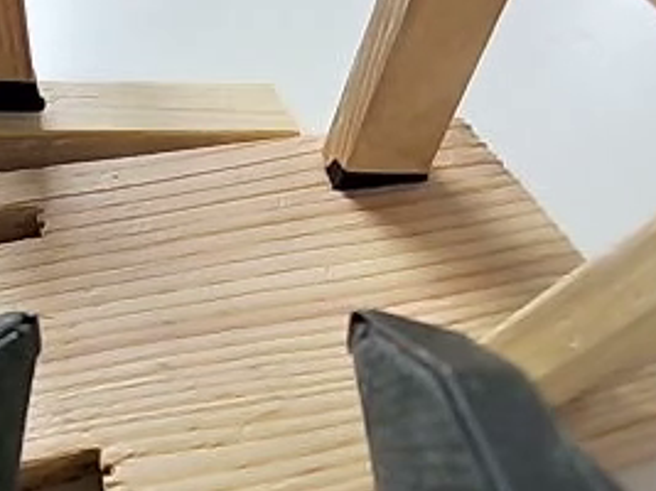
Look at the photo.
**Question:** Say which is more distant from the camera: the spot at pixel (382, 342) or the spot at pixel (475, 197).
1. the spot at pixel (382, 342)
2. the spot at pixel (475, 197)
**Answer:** 2.

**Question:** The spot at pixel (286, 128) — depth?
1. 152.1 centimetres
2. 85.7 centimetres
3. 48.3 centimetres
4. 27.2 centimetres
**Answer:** 4.

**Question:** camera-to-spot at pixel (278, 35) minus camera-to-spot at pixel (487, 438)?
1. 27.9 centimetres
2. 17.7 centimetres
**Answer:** 1.

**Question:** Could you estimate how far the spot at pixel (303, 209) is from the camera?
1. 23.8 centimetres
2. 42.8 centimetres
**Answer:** 1.

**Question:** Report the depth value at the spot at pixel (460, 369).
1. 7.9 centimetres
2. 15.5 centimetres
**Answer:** 1.

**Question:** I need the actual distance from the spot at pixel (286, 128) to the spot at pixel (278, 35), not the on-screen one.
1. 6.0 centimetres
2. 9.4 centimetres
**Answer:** 2.

